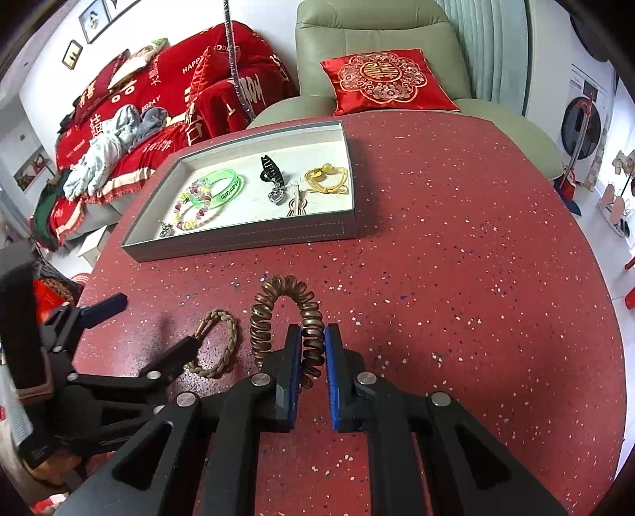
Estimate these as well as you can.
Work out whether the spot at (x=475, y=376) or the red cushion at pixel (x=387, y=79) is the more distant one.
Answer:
The red cushion at pixel (x=387, y=79) lies farther out.
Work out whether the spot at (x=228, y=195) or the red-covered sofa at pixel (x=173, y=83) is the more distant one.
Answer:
The red-covered sofa at pixel (x=173, y=83) lies farther out.
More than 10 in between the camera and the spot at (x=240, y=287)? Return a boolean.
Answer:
False
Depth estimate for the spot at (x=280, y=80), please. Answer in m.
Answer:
Estimated at 1.031 m.
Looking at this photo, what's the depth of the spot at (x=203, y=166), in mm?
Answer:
376 mm from the camera.
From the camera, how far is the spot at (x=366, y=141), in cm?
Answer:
Estimated at 32.7 cm.
